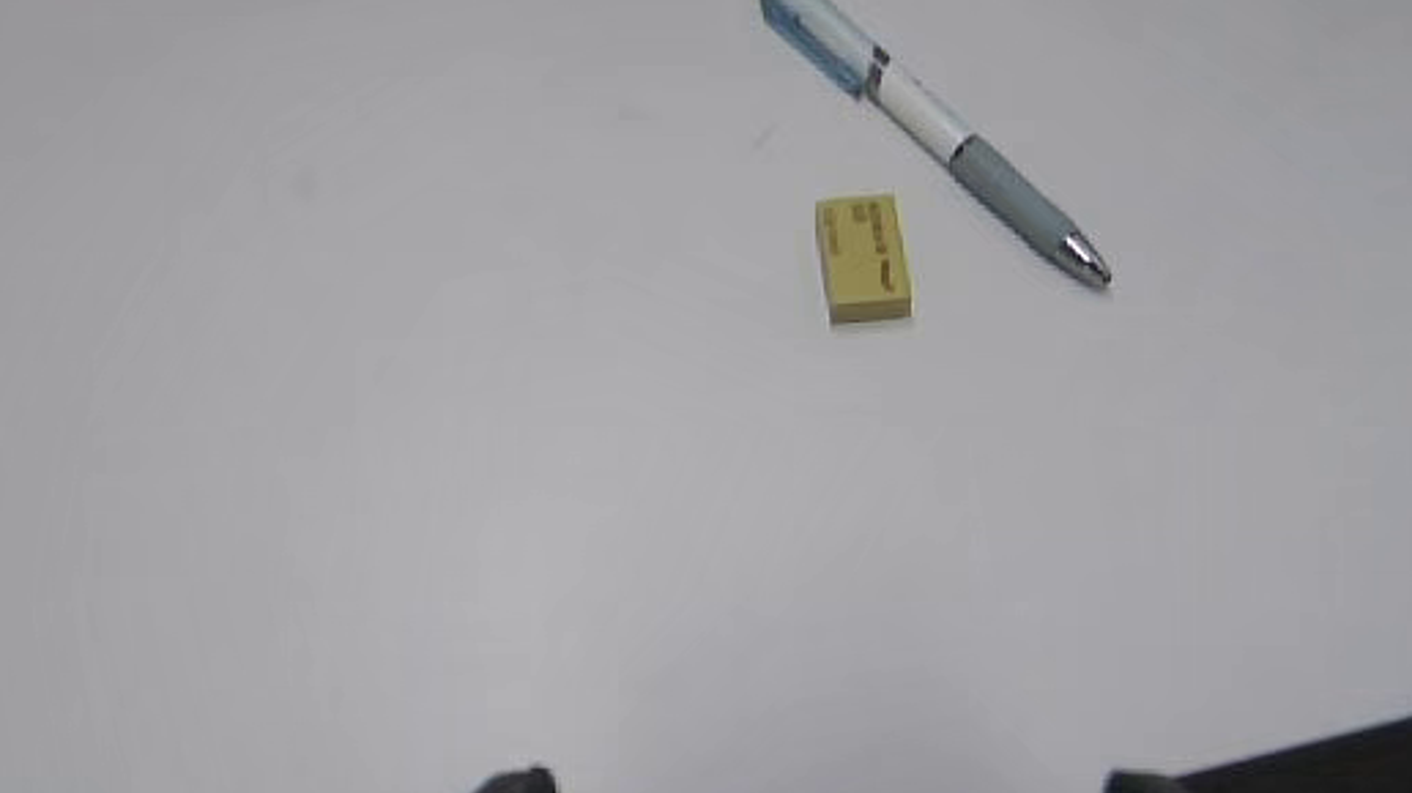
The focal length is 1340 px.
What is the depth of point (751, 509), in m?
0.34
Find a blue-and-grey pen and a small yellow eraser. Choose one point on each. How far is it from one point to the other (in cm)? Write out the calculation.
Blue-and-grey pen: pixel (915, 110), depth ≈ 37.6 cm
Small yellow eraser: pixel (863, 263), depth ≈ 35.3 cm
Offset in the image plane ≈ 4.9 cm
Depth offset = 37.6 - 35.3 = 2.3 cm
Total distance = sqrt(offset in the image plane^2 + depth offset^2) = sqrt(4.9^2 + 2.3^2) = 5.4 cm
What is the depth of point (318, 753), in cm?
31.2
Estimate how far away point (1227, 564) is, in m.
0.34
